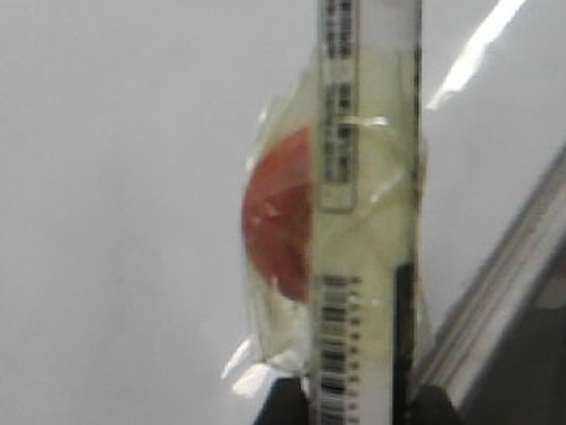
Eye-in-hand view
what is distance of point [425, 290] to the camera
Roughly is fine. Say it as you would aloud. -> nine inches
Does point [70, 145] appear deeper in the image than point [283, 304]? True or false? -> true
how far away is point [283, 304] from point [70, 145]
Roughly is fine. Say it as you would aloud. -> five inches
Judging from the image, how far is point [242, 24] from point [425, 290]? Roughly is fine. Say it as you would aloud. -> four inches
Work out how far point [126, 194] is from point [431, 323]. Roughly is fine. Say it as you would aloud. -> four inches
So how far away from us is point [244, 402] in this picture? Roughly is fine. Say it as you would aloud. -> eight inches
